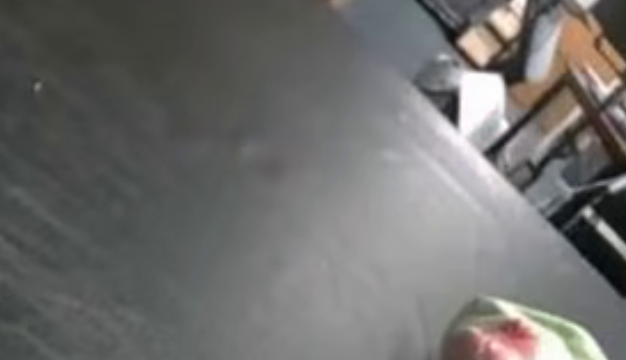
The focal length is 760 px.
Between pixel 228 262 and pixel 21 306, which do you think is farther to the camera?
pixel 228 262

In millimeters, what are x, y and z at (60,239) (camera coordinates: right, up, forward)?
(-63, -16, 209)

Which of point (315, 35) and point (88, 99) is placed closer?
point (88, 99)

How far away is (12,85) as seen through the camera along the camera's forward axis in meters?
0.245

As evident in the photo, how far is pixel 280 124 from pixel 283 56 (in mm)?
80

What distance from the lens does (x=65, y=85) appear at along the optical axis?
10.40 inches

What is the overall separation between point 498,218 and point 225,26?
22.4cm

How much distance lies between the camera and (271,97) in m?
0.381

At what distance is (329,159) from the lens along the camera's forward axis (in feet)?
1.232

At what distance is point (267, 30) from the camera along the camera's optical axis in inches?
17.48

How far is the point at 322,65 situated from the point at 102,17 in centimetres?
17.5

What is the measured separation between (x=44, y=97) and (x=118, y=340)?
0.090 meters

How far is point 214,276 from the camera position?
243 mm

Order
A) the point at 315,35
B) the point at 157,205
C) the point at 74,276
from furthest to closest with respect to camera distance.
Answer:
the point at 315,35 → the point at 157,205 → the point at 74,276

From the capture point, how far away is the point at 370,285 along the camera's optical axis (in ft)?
1.022

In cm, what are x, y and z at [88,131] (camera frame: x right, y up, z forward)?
(-6.7, 1.4, 25.4)

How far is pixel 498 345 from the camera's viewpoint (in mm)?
255

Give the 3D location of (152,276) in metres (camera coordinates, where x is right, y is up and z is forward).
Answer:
(-0.044, -0.028, 0.223)

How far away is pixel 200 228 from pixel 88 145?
1.61 inches

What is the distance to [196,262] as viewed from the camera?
0.241 meters

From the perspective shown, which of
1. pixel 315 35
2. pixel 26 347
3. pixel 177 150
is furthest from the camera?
pixel 315 35

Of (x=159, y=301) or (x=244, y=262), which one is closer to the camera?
(x=159, y=301)

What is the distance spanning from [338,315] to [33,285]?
0.377ft
